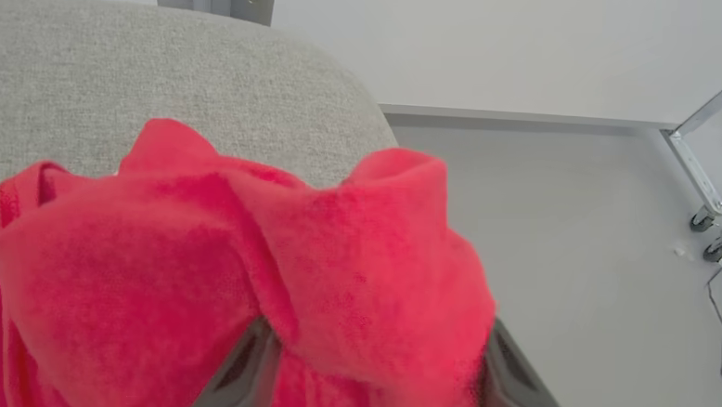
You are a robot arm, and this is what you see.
Answer this for the image: the spot at pixel (522, 91) closer to the camera than the spot at pixel (501, 8)? Yes or no? no
What's the distance from my viewpoint to the spot at pixel (473, 82)? Use millimeters. Leave out the unit. 818
Answer this for the image: the spot at pixel (429, 89) closer to the camera than the spot at pixel (233, 105)? Yes or no? no
